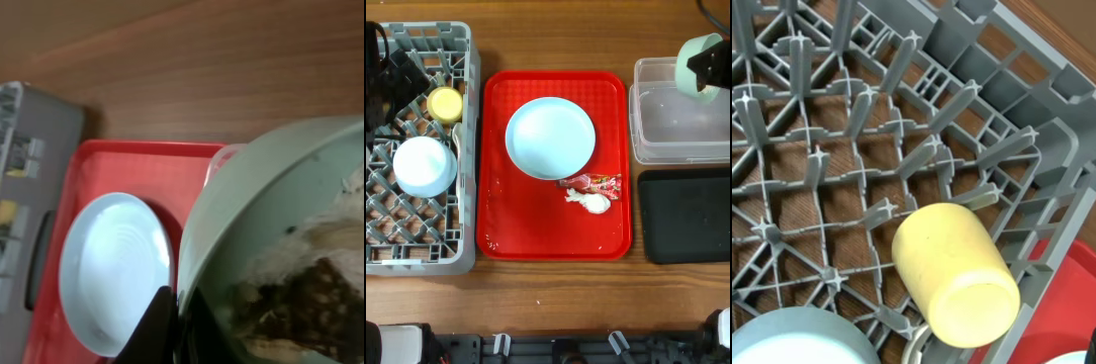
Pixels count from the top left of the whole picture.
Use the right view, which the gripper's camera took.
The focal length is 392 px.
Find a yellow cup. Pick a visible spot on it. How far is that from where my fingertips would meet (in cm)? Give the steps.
Where the fingertips would meet: at (896, 348), depth ≈ 9.5 cm
Yellow cup: at (956, 275), depth ≈ 22.3 cm
Ahead = object depth - fingertip depth = 22.3 - 9.5 = 12.8 cm
Right of the fingertips ≈ 3.3 cm
Down from the fingertips ≈ 0.4 cm
Total distance = √(ahead² + right² + down²) = √(12.8² + 3.3² + 0.4²) = 13.2 cm
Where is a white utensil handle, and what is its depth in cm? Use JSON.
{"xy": [906, 363], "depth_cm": 27.8}
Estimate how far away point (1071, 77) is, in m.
0.287
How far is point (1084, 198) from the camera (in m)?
0.268
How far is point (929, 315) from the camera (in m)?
0.231
